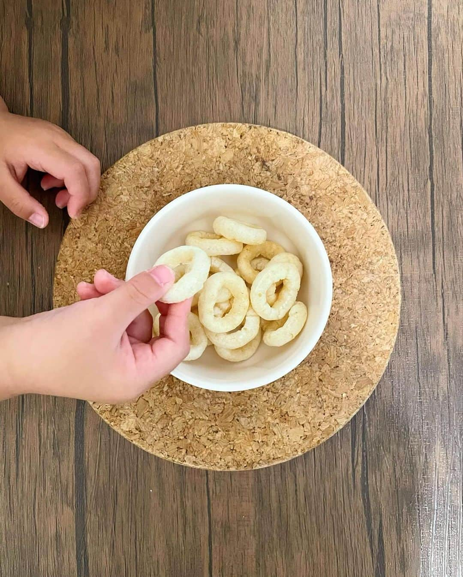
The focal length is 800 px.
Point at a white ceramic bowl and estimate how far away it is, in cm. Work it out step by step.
Position in the image: (280, 232)
Opposite edges: (207, 187), (283, 374)
Size in pixels = √((283 - 207)² + (374 - 187)²) = 202 px
True size ≈ 11.1 cm
Depth = focal length · true size / size in pixels = 800 · 11.1 / 202 = 44.0 cm
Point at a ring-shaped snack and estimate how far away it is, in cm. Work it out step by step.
Position in the image: (212, 300)
Opposite edges: (215, 331), (231, 272)
Size in pixels = √((231 - 215)² + (331 - 272)²) = 61 px
True size ≈ 3.3 cm
Depth = focal length · true size / size in pixels = 800 · 3.3 / 61 = 43.3 cm
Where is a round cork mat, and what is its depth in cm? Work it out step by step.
Position in the image: (346, 328)
Opposite edges: (196, 126), (297, 452)
Size in pixels = √((297 - 196)² + (452 - 126)²) = 341 px
True size ≈ 19.8 cm
Depth = focal length · true size / size in pixels = 800 · 19.8 / 341 = 46.5 cm
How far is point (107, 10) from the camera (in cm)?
48.7
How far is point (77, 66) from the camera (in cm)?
48.5
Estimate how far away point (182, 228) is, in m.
0.459
